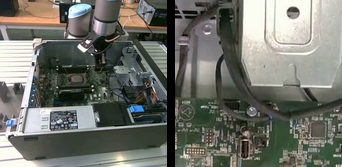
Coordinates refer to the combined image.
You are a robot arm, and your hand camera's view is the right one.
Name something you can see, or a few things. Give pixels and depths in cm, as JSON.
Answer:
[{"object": "board", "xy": [220, 154], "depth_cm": 21.1}]

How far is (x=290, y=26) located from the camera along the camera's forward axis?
0.14 m

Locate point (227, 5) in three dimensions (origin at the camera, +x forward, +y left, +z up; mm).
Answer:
(153, 17, 43)

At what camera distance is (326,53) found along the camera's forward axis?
14.0 centimetres

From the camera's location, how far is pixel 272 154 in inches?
8.56

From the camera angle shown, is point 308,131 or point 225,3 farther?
point 308,131

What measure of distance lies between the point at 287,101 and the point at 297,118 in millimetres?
17

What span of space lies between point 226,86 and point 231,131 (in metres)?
0.04

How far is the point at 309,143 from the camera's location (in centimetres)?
22.2

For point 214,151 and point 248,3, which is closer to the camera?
point 248,3

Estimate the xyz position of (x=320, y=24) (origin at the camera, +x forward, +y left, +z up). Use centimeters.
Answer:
(14.0, -2.9, 2.8)

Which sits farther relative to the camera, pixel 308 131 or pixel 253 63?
pixel 308 131

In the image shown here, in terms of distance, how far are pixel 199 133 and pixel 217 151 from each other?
2.0 centimetres

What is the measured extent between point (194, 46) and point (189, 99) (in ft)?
0.15

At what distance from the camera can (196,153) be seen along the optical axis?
20.8 cm

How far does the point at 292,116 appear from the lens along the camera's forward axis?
20.7 centimetres

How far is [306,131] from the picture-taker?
0.729ft

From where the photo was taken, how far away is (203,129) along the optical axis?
0.688 feet
